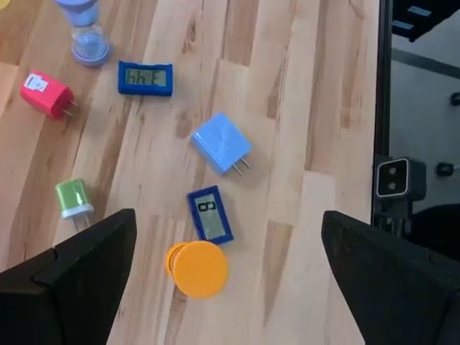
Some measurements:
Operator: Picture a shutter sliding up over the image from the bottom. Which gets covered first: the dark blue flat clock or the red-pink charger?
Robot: the dark blue flat clock
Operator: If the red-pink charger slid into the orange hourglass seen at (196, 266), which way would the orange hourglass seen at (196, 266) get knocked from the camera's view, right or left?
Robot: right
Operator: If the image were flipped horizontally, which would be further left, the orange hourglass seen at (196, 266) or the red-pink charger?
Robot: the orange hourglass
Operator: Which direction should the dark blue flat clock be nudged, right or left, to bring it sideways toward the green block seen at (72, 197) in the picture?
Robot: left
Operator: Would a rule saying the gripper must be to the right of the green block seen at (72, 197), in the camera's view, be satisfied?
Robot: yes
